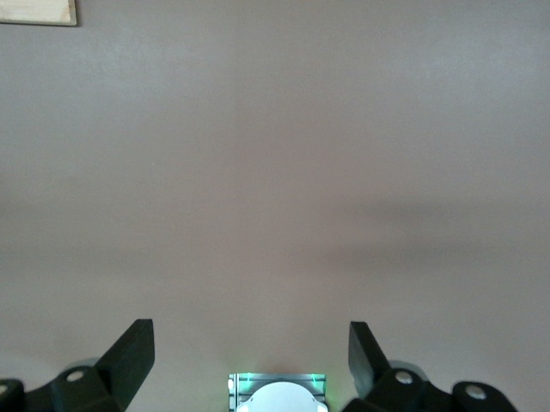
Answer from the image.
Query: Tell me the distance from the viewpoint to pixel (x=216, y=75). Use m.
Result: It's 0.514 m away.
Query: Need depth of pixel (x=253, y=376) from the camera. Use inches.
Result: 26.1 in from the camera.
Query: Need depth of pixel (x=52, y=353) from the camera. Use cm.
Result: About 64.1 cm.
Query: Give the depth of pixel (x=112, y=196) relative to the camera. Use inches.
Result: It's 22.1 in away.
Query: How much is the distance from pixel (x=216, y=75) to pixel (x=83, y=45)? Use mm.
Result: Around 205 mm, point to point.
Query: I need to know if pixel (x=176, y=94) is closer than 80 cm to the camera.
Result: Yes.
